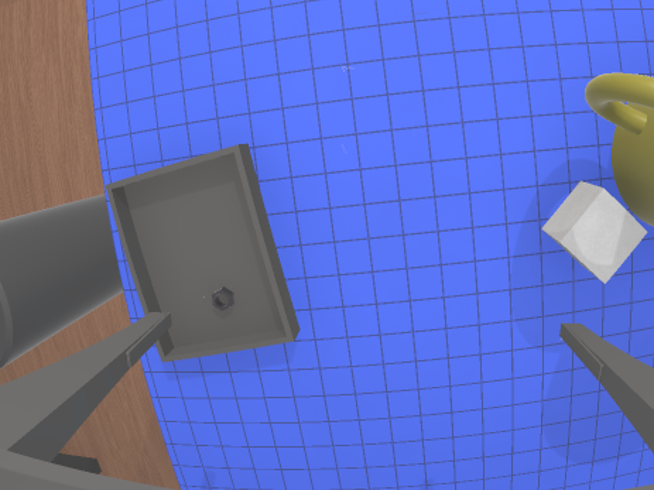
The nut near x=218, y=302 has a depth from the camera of 24.8 cm.
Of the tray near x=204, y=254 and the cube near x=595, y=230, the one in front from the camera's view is the cube.
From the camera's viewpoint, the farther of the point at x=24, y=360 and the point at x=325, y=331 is the point at x=24, y=360.
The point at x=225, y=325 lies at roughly 25.4 cm from the camera.
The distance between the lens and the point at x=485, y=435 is 25.2 cm.
